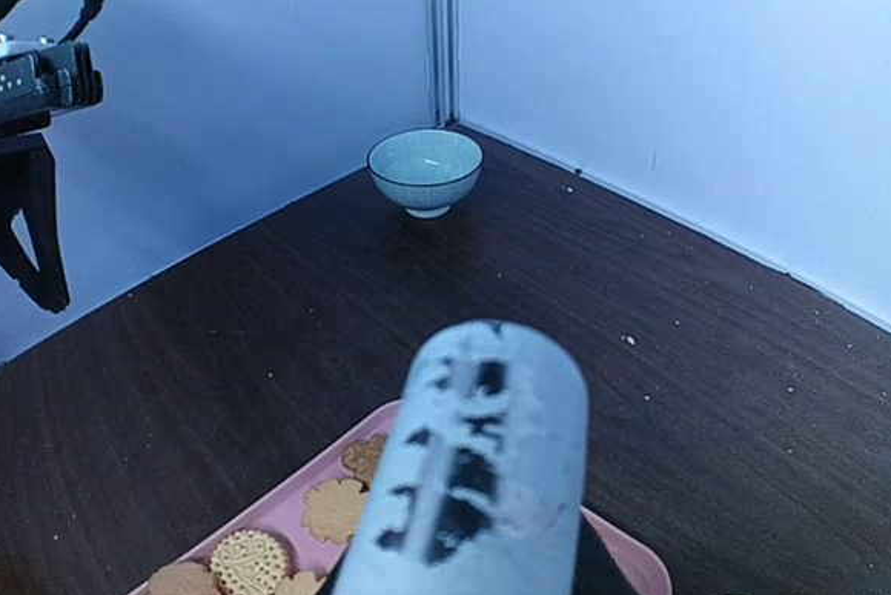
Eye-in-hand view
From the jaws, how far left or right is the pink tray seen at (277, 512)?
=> Just about 37 millimeters left.
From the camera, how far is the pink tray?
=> Its depth is about 82 millimeters.
